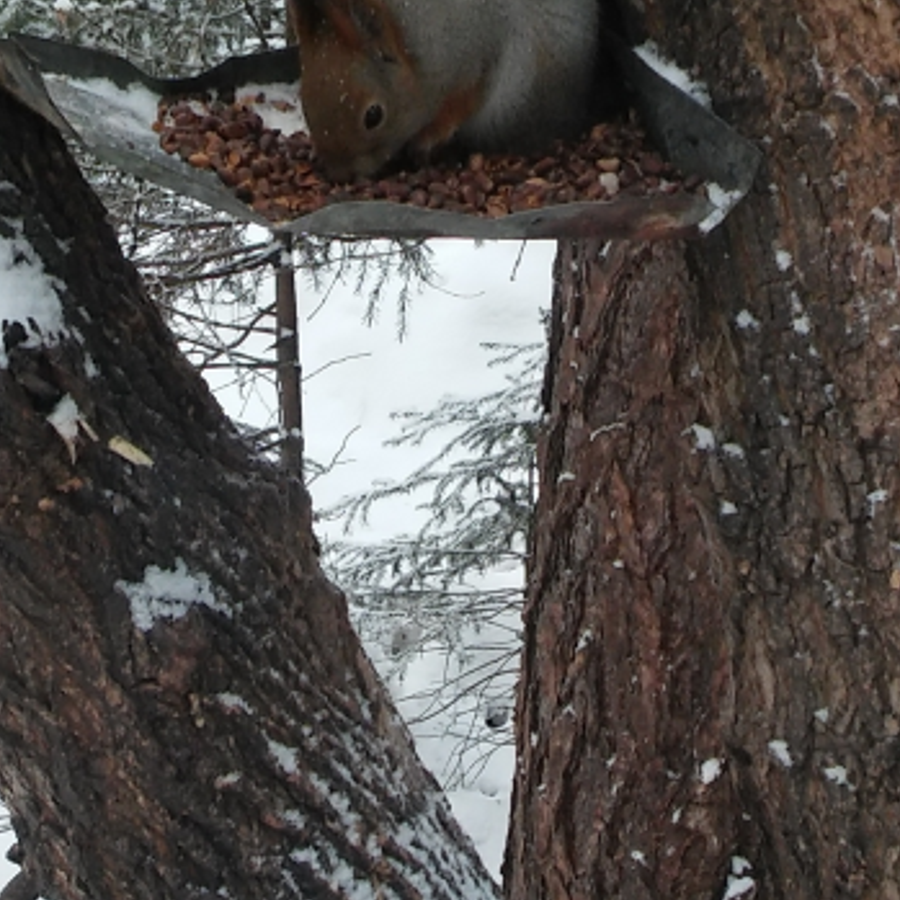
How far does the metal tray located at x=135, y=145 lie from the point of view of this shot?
approx. 86.3 cm
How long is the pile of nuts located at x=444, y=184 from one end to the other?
approx. 23.0 cm
